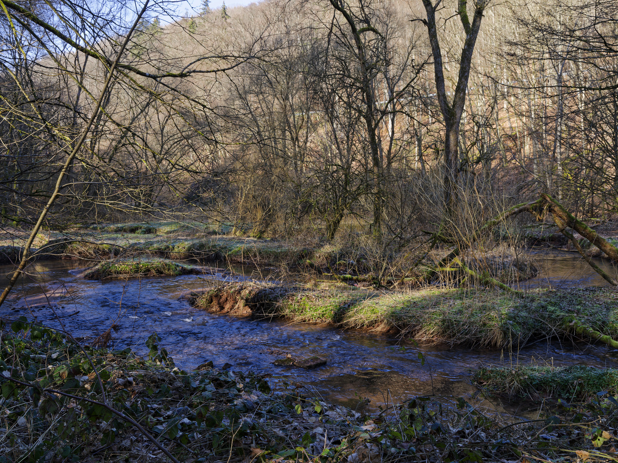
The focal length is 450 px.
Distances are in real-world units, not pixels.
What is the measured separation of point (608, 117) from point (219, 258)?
496 inches

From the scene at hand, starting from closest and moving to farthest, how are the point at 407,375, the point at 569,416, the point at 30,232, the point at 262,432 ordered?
the point at 262,432
the point at 569,416
the point at 30,232
the point at 407,375

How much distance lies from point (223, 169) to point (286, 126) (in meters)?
12.7

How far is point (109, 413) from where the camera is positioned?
2619mm

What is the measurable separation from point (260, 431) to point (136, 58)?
3.66 meters

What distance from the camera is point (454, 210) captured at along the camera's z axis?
26.4ft

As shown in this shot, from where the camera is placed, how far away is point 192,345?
6814 mm

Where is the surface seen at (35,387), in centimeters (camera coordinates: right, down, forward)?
(-143, 82, 239)

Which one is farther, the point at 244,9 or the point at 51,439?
the point at 244,9

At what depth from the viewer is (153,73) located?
16.4 ft

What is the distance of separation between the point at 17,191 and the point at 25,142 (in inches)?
54.5

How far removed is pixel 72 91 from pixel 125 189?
208 centimetres

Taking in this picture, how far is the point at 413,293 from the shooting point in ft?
26.7

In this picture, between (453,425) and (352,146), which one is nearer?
(453,425)

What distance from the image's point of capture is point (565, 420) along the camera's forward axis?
11.6 ft

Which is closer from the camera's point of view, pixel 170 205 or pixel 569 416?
pixel 569 416

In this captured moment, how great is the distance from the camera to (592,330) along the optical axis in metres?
6.15

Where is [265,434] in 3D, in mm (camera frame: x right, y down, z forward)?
(-298, 1399, 3099)

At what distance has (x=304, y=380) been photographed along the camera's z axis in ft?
17.9

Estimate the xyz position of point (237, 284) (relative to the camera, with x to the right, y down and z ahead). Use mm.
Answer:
(-1410, 1057, 8941)

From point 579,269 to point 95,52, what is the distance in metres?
10.7

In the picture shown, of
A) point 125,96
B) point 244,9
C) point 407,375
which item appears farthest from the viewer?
point 244,9

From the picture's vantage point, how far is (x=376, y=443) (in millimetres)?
2911
